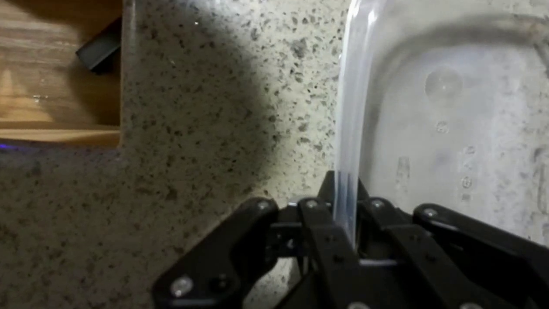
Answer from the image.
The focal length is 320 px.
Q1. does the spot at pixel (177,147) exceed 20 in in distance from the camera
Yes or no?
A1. no

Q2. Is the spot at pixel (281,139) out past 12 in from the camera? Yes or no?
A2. no

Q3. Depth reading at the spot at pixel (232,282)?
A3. approximately 3.5 in

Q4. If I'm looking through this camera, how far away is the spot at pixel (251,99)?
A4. approximately 8.1 in

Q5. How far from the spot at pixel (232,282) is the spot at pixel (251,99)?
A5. approximately 5.4 in

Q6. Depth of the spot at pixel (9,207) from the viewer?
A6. approximately 8.4 in

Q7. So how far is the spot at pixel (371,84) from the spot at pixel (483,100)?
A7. approximately 2.8 in

